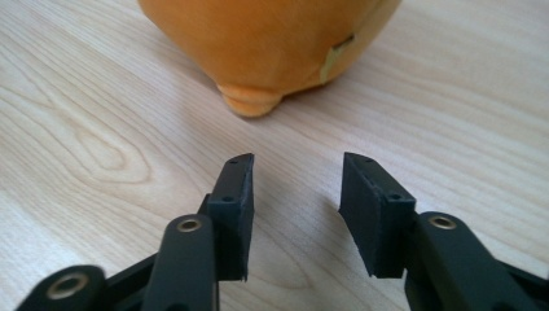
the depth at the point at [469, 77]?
About 15.5 centimetres.

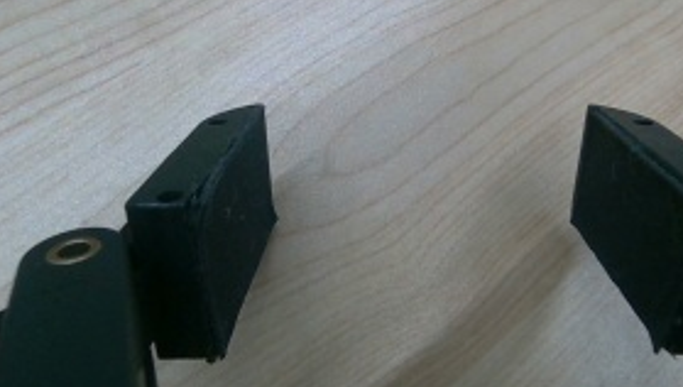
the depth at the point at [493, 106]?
About 11.6 centimetres.

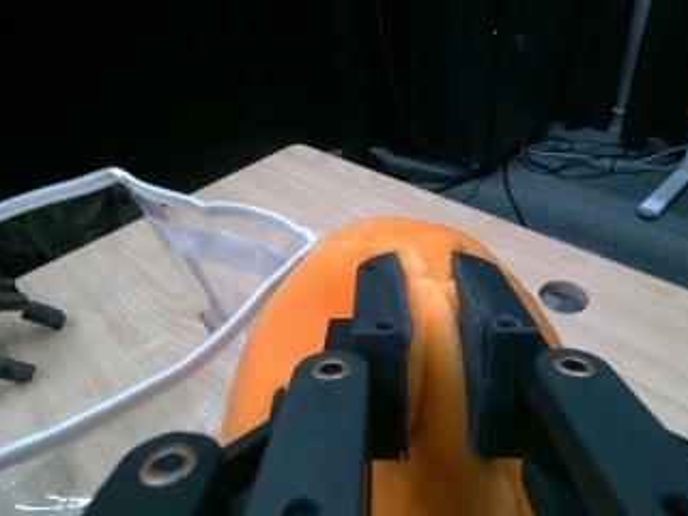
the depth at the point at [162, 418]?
About 42.8 centimetres.

